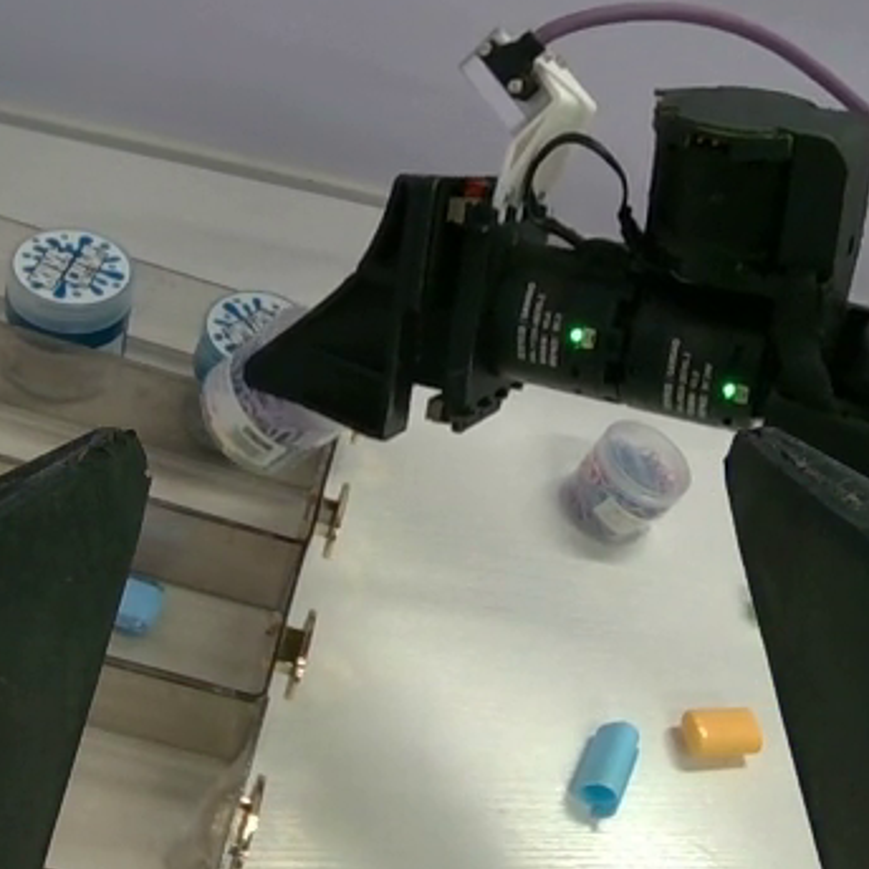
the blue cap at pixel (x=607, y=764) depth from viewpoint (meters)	0.471
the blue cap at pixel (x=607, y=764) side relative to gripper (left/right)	right
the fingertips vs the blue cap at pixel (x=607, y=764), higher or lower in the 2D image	higher
